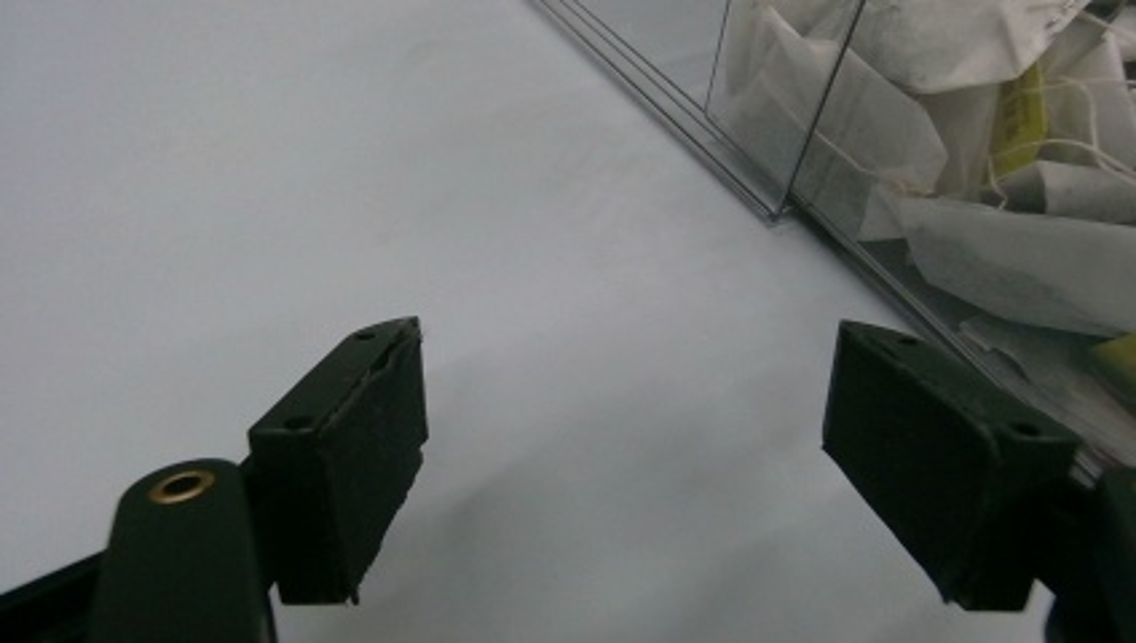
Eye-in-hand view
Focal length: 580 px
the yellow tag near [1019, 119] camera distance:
0.108 metres.
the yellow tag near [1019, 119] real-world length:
0.016 metres.
